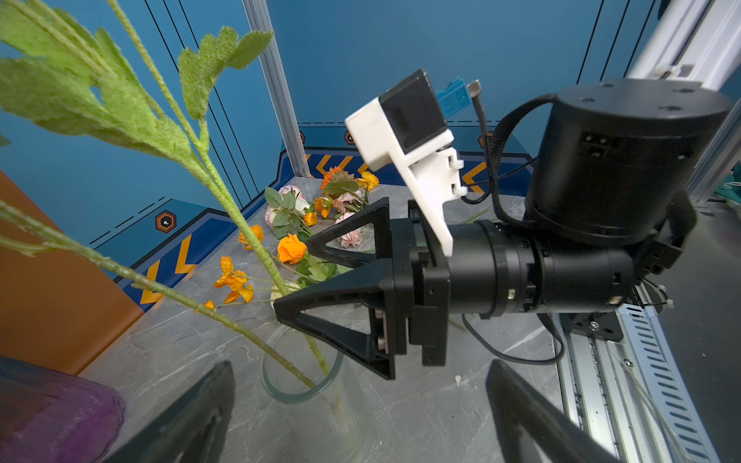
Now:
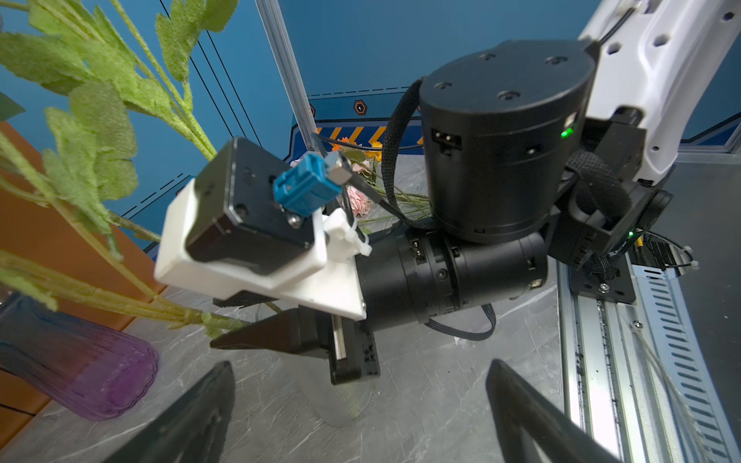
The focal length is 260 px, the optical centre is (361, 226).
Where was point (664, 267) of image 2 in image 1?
[643, 305]
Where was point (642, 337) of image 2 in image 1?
[633, 375]
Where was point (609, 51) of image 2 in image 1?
hidden
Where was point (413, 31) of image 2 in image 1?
[405, 72]
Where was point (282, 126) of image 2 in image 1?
[272, 151]
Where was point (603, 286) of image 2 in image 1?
[593, 324]
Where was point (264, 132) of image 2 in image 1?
[252, 156]
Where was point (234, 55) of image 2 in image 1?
[226, 79]
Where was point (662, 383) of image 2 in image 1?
[657, 424]
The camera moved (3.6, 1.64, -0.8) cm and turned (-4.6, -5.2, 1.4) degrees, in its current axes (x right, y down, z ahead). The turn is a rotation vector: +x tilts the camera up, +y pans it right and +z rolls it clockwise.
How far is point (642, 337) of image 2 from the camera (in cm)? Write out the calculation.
In image 1: (633, 375)
Lens distortion: small, but non-square pixels can throw off triangulation
Estimated depth ≈ 32.2 cm
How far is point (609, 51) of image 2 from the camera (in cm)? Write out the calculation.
In image 1: hidden, so can't triangulate
Estimated depth ≈ 16.2 cm
